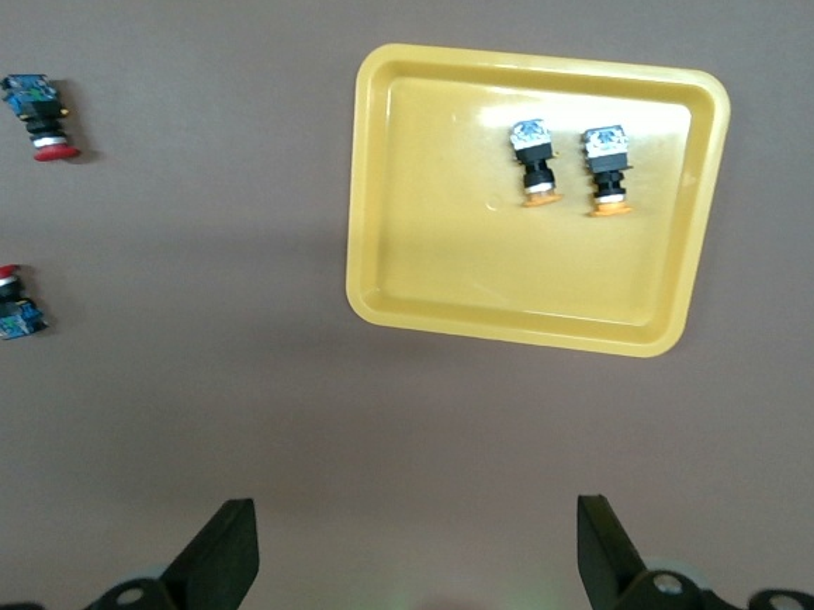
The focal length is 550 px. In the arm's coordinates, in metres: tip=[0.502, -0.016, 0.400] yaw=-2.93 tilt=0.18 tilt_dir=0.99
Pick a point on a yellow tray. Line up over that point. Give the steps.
Yellow tray: at (369, 286)
Where the gripper would land: (489, 272)
Offset right in the picture ≈ -0.122 m
Offset up in the picture ≈ -0.014 m
Picture right, in the arm's axes = (cos(yaw), sin(yaw)) = (cos(-2.93), sin(-2.93)) = (-0.978, -0.210)
Picture up, in the arm's axes = (-sin(yaw), cos(yaw)) = (0.210, -0.978)
Move = offset right × picture right + offset up × picture up = -0.122 × (-0.978, -0.210) + (-0.014) × (0.210, -0.978) = (0.116, 0.039) m
Goal = tip + move = (0.502, -0.016) + (0.116, 0.039) = (0.618, 0.023) m
Length of the move = √(0.116² + 0.039²) = 0.122 m
Lined up before the move (within 0.02 m)? 0.122 ≥ 0.02, so no
